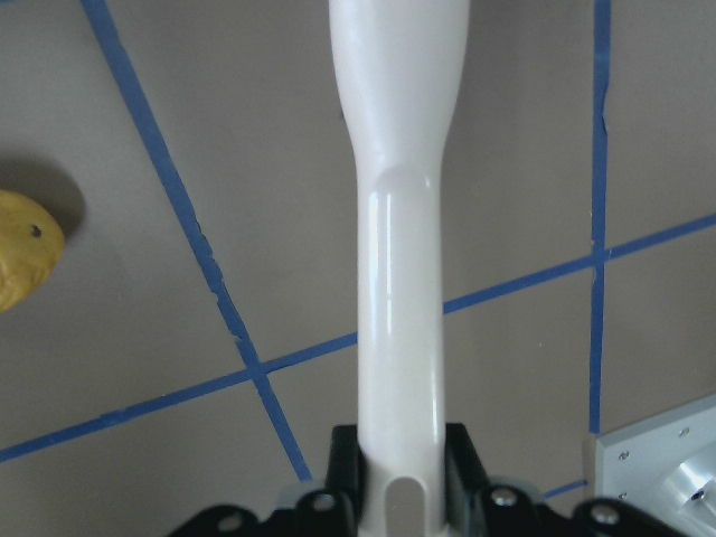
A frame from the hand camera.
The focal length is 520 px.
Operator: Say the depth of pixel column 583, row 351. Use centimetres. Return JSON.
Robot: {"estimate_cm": 39.9}
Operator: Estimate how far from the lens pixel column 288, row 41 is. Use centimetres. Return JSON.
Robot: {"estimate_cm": 25.1}
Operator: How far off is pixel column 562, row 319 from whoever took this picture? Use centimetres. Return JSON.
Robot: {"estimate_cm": 37.8}
